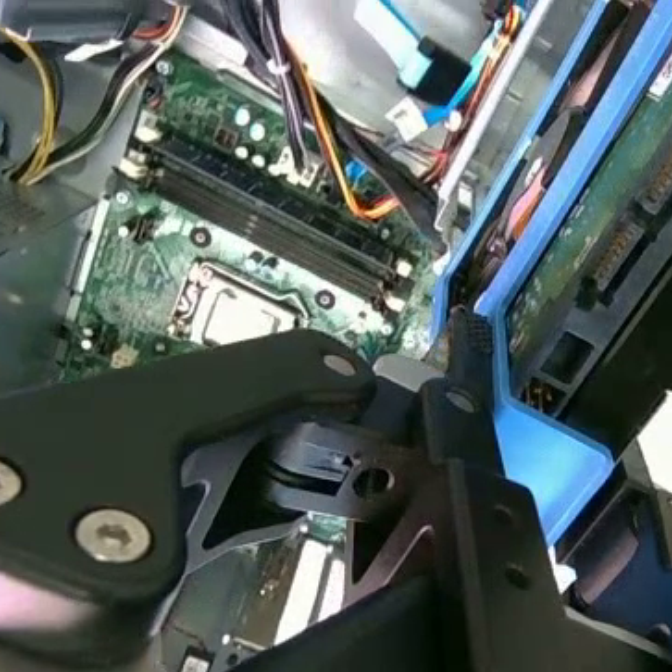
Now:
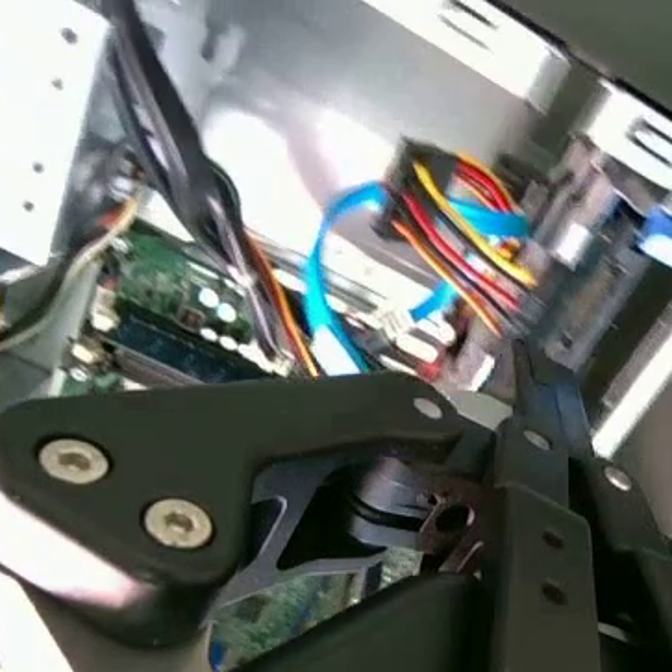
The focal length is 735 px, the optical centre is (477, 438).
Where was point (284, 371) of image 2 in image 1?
[310, 180]
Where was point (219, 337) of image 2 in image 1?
[250, 156]
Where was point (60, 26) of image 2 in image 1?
out of view
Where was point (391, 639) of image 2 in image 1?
on the gripper
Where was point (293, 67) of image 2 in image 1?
out of view
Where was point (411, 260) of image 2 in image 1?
hidden
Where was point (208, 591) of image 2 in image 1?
on the gripper
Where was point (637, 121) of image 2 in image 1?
out of view
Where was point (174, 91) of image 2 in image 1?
out of view
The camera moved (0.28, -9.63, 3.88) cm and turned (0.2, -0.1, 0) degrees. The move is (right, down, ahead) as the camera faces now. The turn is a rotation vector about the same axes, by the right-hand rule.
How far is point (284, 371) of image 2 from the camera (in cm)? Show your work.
Same point in image 1: (310, 180)
Lens distortion: small
Without the rotation = (310, 180) rotated by (-0.2, 0.1, 0) degrees = (312, 183)
Parallax in y = 183 - 371 = -188 px
Pixels from centre = 183 - 438 = -255 px
Depth = (focal length * move down - pixels from centre * move ahead) / parallax = (735 * (-9.63) - (-255) * 3.88) / (-188) = (-7078.05 - (-989.4)) / (-188) = -6088.65 / (-188) = 32.4 cm
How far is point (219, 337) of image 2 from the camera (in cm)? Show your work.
Same point in image 1: (250, 156)
Lens distortion: small
Without the rotation = (250, 156) rotated by (-0.2, 0.1, 0) degrees = (252, 159)
Parallax in y = 159 - 337 = -178 px
Pixels from centre = 159 - 438 = -279 px
Depth = (focal length * move down - pixels from centre * move ahead) / parallax = (735 * (-9.63) - (-279) * 3.88) / (-178) = (-7078.05 - (-1082.52)) / (-178) = -5995.53 / (-178) = 33.7 cm
